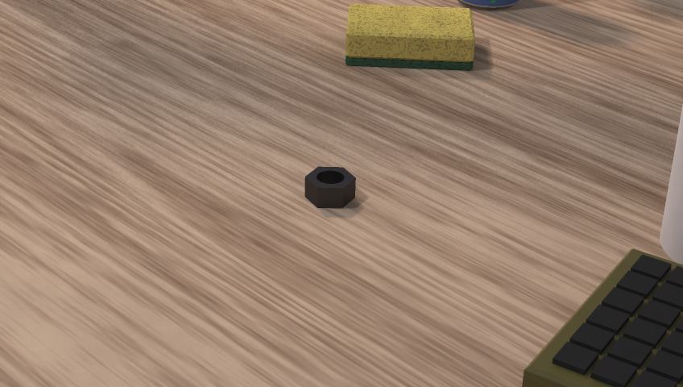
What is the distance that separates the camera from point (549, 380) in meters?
0.579

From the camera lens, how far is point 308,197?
0.741 metres

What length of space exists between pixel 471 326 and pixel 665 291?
0.099m

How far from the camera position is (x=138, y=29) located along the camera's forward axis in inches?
38.03

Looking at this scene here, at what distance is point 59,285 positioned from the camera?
658 millimetres

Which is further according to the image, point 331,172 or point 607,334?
point 331,172

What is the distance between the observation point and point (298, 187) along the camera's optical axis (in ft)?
2.480

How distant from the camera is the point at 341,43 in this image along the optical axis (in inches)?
37.52

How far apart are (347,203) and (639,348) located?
0.689 feet

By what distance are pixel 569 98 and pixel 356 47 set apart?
0.155 m

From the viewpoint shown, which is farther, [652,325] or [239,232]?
[239,232]

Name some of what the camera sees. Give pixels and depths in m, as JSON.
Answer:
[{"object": "nut", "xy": [330, 187], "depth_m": 0.729}]

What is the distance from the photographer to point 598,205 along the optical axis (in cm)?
74.7

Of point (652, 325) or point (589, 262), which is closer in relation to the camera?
point (652, 325)

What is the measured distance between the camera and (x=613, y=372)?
577 millimetres

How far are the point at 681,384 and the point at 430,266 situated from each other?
15.8cm

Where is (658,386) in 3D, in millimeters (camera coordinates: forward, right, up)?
(569, 142, -86)

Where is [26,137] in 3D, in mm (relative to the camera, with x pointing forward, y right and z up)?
(803, -200, 35)
